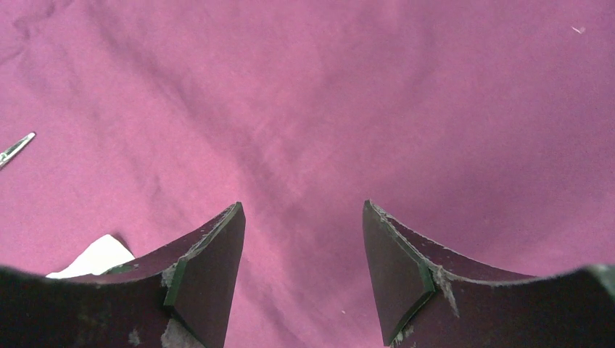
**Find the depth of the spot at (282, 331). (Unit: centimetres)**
I'd estimate 21.1 cm.

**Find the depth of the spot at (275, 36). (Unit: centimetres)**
Looks like 18.7 cm.

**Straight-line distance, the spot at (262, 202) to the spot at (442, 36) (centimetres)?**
Around 14.7 cm, point to point.

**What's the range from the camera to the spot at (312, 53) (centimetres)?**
Estimated at 18.7 cm.

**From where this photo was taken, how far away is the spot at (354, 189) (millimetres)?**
That's 195 mm.

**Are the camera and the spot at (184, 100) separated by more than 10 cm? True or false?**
True

